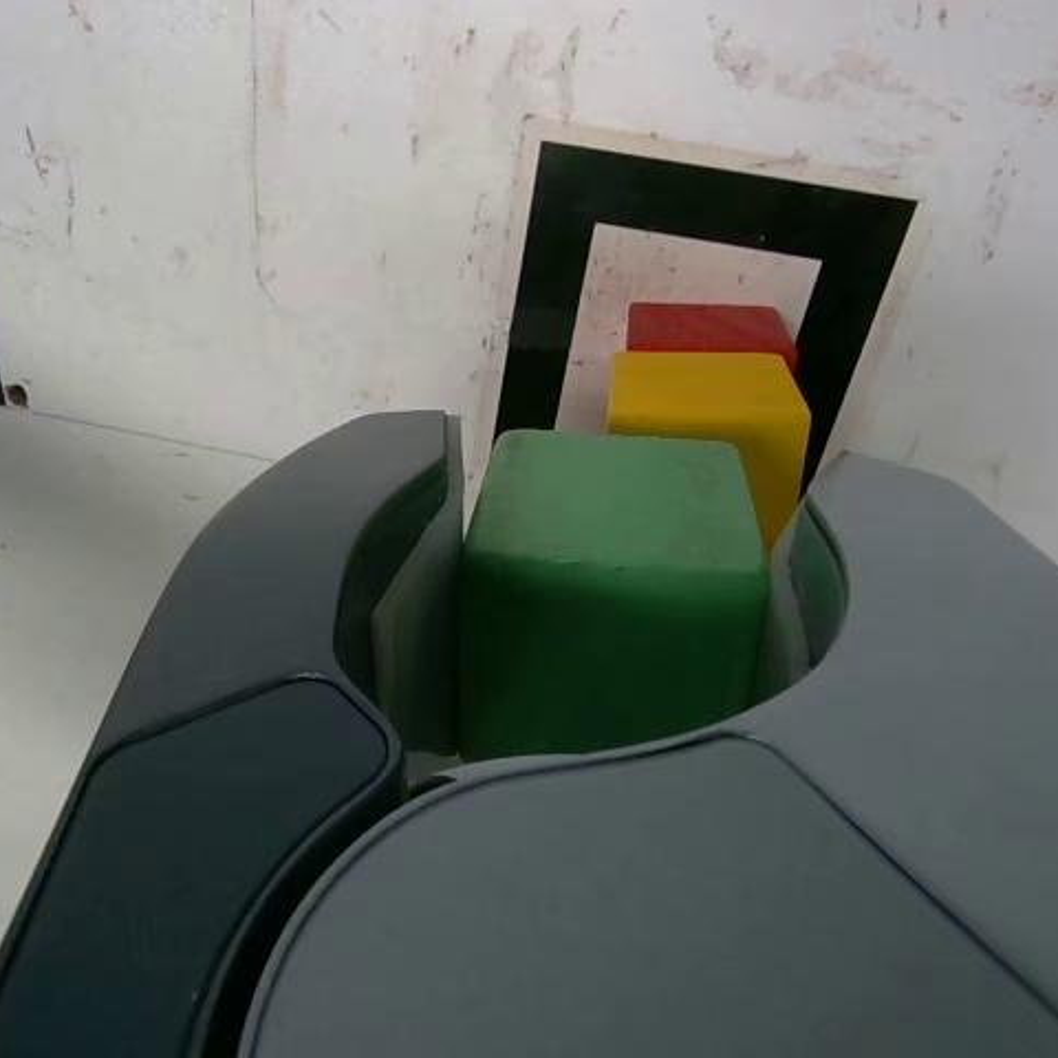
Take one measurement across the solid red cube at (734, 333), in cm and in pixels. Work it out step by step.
Physical size ≈ 4.2 cm
Edge pixels: (629, 318), (795, 342)
Size in the image = √((795 − 629)² + (342 − 318)²) = 168 px
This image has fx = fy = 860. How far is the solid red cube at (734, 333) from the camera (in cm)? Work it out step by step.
Depth = focal length × physical size ÷ size in the image = 860 × 4.2 ÷ 168 = 21.5 cm
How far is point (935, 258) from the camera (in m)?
0.222
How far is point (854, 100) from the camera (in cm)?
20.8
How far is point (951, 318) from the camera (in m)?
0.229
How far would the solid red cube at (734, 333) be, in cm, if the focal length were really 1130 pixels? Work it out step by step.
Depth = focal length × physical size ÷ size in the image = 1130 × 4.2 ÷ 168 = 28.2 cm
